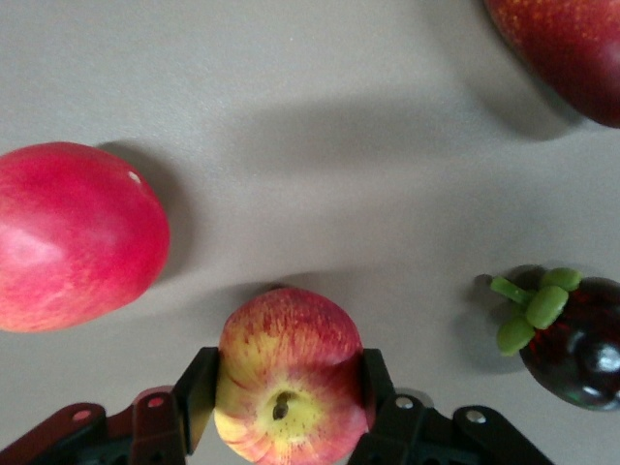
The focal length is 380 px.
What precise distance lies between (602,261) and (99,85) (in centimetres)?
27.4

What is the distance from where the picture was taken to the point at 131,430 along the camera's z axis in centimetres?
10.6

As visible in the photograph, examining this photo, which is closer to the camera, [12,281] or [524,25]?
[12,281]

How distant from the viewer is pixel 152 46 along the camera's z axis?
0.17 m

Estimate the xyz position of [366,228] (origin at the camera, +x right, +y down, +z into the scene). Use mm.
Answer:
(28, -4, 195)

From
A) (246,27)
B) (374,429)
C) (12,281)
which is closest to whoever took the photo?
(374,429)

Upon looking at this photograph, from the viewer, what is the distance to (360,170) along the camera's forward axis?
18.8 centimetres

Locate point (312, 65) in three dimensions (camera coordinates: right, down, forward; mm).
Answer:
(0, -80, 175)

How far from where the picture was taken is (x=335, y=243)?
0.20 meters

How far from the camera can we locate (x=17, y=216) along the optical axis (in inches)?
4.79

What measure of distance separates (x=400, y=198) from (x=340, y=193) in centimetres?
3.1

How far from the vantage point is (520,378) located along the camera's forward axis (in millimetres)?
222

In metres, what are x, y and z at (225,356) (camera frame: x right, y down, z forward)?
(-0.035, 0.048, 0.150)

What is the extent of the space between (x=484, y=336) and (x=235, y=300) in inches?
5.60

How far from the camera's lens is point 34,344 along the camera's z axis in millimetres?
206

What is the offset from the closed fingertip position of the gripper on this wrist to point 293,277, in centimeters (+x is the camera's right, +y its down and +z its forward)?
(0.0, -4.0, 3.7)

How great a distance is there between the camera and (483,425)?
0.10 m

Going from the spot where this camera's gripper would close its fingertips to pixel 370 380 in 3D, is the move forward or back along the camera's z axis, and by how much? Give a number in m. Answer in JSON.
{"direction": "back", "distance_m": 0.031}

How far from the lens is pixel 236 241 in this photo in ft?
0.64

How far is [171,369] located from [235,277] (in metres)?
0.07

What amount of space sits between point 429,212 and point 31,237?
170mm

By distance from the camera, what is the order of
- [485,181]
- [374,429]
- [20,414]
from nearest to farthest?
[374,429] → [485,181] → [20,414]

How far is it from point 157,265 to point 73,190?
0.05 m

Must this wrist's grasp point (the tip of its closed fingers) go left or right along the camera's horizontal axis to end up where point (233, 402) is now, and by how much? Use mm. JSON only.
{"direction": "left", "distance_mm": 20}

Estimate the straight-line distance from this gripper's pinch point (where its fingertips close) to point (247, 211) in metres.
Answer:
0.08

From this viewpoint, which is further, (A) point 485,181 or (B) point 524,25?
(A) point 485,181

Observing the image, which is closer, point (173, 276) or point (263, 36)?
point (263, 36)
